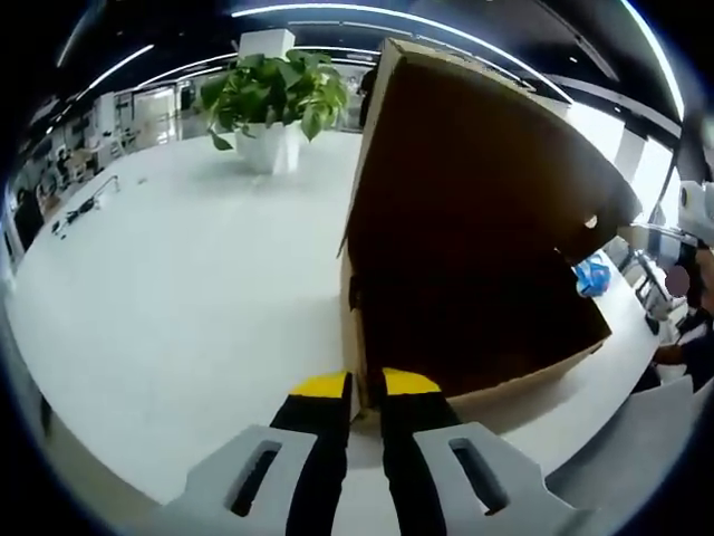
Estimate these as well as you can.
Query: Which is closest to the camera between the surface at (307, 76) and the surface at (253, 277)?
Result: the surface at (253, 277)
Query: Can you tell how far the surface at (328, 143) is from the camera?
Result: approximately 762 mm
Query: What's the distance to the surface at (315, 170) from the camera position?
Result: approximately 535 mm
